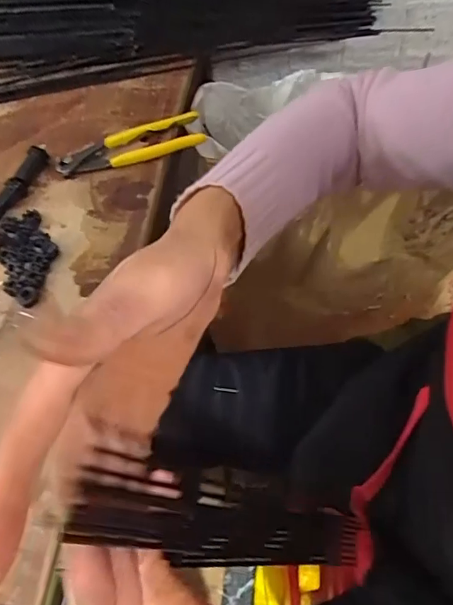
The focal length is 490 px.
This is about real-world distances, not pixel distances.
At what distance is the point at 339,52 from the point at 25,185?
1.513 feet

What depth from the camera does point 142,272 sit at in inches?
7.40

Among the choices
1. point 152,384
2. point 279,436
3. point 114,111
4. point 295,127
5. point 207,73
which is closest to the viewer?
point 152,384

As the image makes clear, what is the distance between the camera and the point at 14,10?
2.038ft

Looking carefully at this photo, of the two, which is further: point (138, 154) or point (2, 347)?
point (138, 154)

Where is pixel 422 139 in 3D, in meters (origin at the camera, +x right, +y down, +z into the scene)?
(0.126, -0.106, 0.318)

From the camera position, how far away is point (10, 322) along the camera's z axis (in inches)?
17.83

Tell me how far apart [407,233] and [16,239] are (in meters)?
0.464

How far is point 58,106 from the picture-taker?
0.572m

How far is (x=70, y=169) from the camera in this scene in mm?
518

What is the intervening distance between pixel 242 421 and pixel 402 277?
32.3 cm

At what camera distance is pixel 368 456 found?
538mm

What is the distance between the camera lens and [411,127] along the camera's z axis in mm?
320

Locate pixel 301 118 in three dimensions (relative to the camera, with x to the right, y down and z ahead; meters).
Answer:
(0.056, -0.138, 0.364)

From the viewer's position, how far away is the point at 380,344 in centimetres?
53.4

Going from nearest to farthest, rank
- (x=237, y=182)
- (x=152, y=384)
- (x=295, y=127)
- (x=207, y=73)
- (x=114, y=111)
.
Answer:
(x=152, y=384) < (x=237, y=182) < (x=295, y=127) < (x=114, y=111) < (x=207, y=73)

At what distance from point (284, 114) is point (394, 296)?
40.7 centimetres

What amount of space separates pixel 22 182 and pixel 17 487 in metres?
0.418

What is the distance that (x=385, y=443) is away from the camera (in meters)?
0.525

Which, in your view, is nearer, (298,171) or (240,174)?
(240,174)

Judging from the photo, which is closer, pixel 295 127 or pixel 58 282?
pixel 295 127

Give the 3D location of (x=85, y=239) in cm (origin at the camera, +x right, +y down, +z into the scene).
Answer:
(-14.2, -6.4, 48.7)

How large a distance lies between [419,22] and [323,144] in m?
0.393
